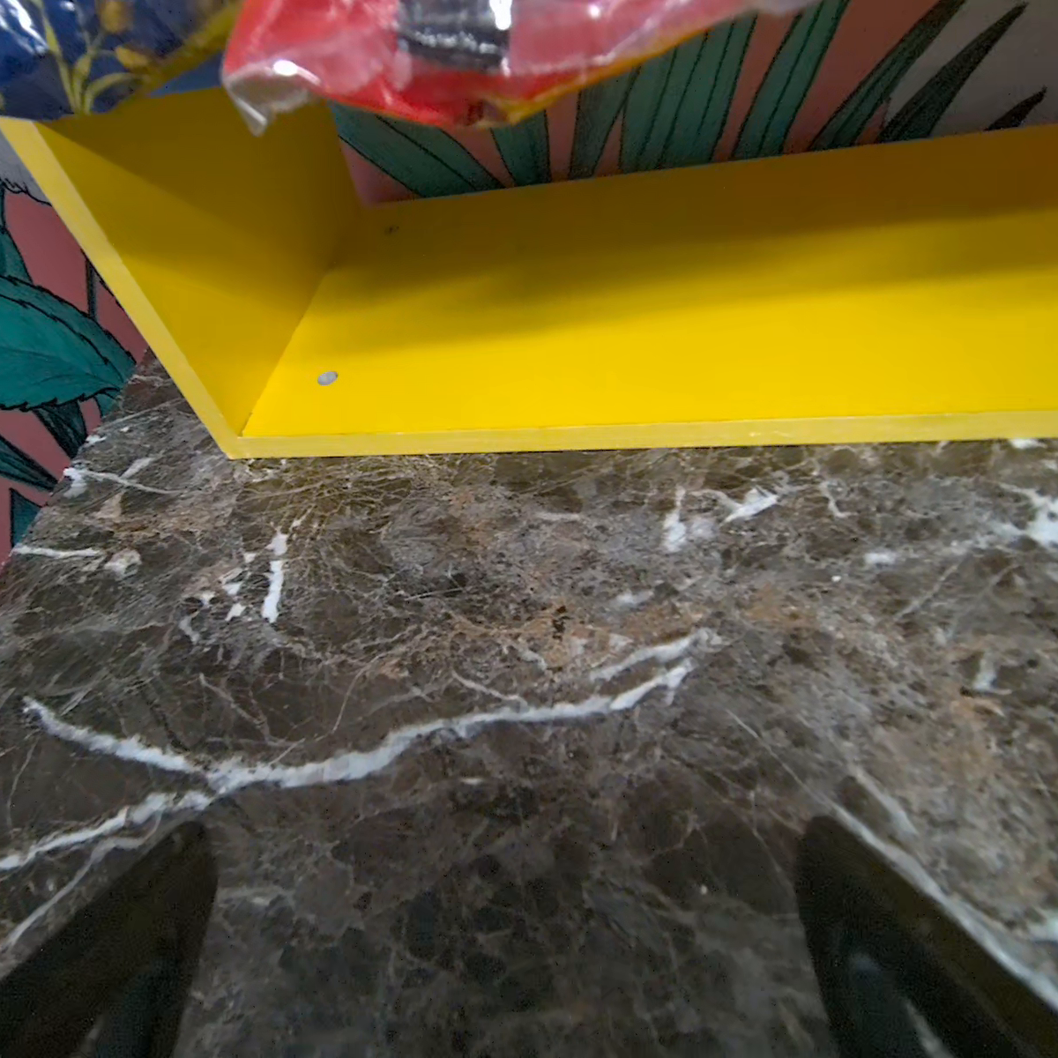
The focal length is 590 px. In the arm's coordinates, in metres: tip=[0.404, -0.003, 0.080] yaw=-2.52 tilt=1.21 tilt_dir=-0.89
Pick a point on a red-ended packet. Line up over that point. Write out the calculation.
Red-ended packet: at (450, 63)
Going straight down, the gripper lands at: (547, 929)
Error right in the image ≈ 0.006 m, ignoring height (the point only appears left of the landing spot because of the viewpoint)
Error up in the image ≈ 0.081 m
Image right, in the arm's axes = (cos(yaw), sin(yaw)) = (cos(-2.52), sin(-2.52)) = (-0.813, -0.582)
Image up, in the arm's axes = (-sin(yaw), cos(yaw)) = (0.582, -0.813)
Move = error right × image right + error up × image up = 0.006 × (-0.813, -0.582) + 0.081 × (0.582, -0.813) = (0.042, -0.069) m
Goal = tip + move = (0.404, -0.003) + (0.042, -0.069) = (0.446, -0.072) m
Length of the move = √(0.042² + (-0.069)²) = 0.081 m
Lined up to begin with (within 0.02 m)? 0.081 ≥ 0.02, so no
